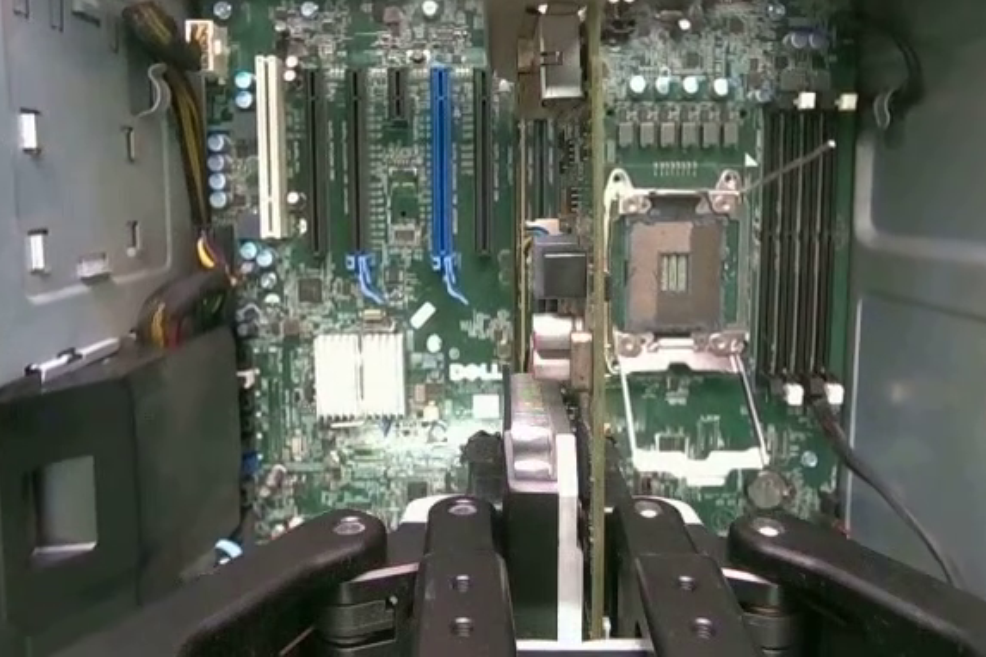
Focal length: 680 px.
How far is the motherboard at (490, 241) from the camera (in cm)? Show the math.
True span ≈ 30.7 cm
Edge pixels: (236, 254), (848, 225)
Span in pixels = √((848 - 236)² + (254 - 225)²) = 613 px
Depth = focal length · true span / span in pixels = 680 · 30.7 / 613 = 34.1 cm
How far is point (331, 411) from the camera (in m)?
0.339
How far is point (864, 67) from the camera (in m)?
0.330
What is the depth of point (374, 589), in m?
0.095
